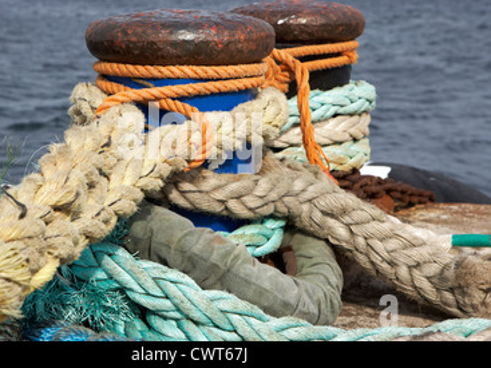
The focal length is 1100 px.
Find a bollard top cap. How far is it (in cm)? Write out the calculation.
Pixel: (181, 38)
Opposite edges: (86, 38), (274, 38)
Size in the image = 274 - 86 = 188 px
Real size ≈ 36.0 cm
Depth = focal length · real size / size in the image = 1100 · 36.0 / 188 = 210.6 cm
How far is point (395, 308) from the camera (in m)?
2.224
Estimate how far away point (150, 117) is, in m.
2.135
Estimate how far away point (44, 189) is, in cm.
177.9
